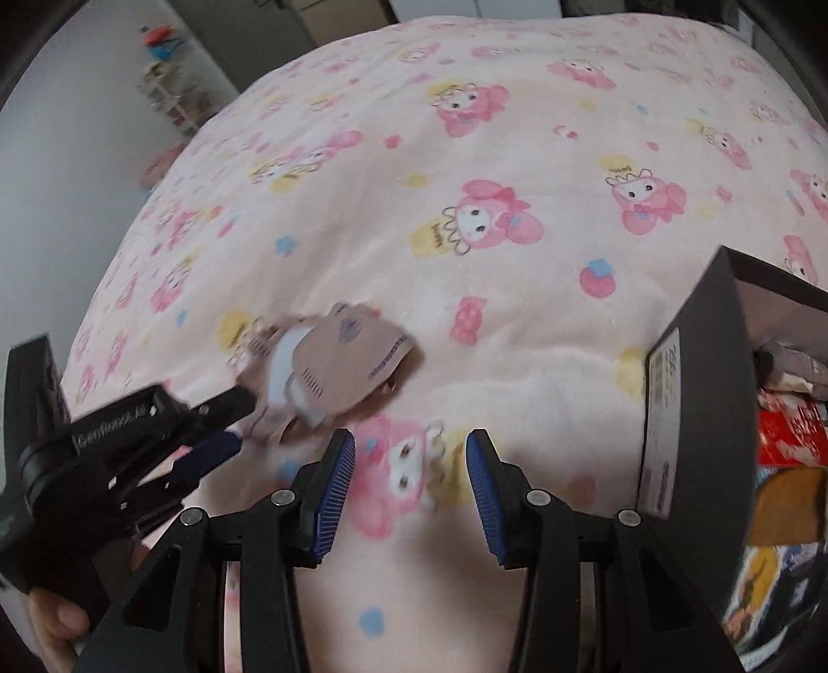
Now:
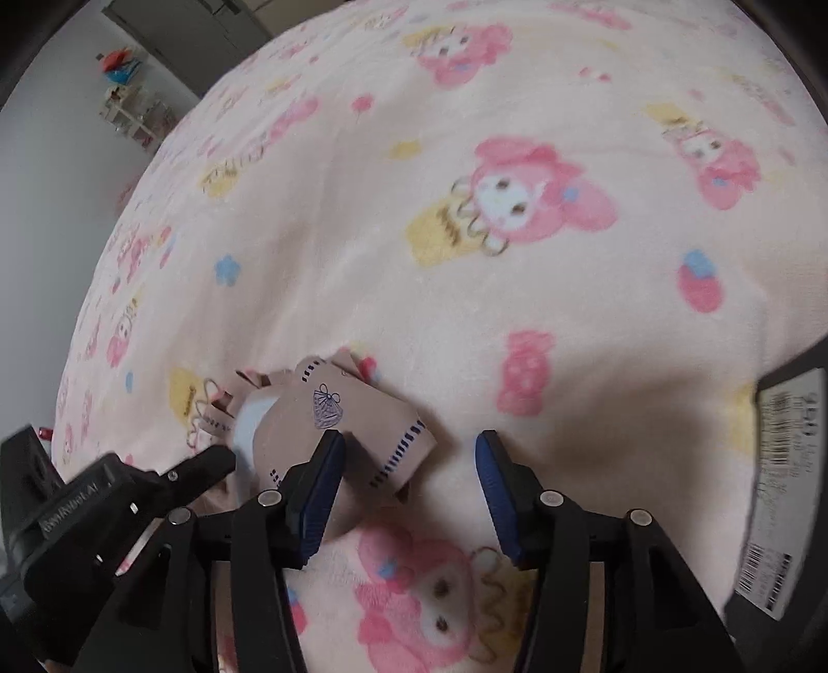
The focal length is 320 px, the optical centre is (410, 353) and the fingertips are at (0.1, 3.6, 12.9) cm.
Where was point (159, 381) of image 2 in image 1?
[213, 318]
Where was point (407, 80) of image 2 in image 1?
[426, 126]
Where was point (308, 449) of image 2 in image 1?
[332, 356]
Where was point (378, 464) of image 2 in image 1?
[374, 364]
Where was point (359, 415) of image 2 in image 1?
[369, 334]
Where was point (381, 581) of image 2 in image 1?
[366, 454]
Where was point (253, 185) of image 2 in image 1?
[309, 189]
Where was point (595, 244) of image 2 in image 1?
[522, 251]
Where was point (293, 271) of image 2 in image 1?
[332, 252]
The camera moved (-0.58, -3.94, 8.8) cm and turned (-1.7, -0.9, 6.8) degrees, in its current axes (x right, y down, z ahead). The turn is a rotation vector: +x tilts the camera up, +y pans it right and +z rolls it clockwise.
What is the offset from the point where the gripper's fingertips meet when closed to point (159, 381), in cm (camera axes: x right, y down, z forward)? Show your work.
Match in image 1: (213, 318)
Lens distortion: too large to triangulate
Depth ≈ 18.1 cm
Right of the camera ≈ -18.4 cm
Down from the camera ≈ 2.0 cm
From the fingertips = (right, down, depth) - fingertips = (-18.4, 2.0, 18.1) - (0.1, 3.6, 12.9) = (-18.5, -1.6, 5.2) cm
Between the fingers? no
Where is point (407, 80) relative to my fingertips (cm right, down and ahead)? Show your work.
Match in image 1: (426, 126)
Lens distortion: too large to triangulate
Depth ≈ 16.5 cm
Right of the camera ≈ -0.2 cm
Down from the camera ≈ -19.3 cm
From the fingertips = (right, down, depth) - fingertips = (-0.2, -19.3, 16.5) - (0.1, 3.6, 12.9) = (-0.3, -22.9, 3.6) cm
Between the fingers? no
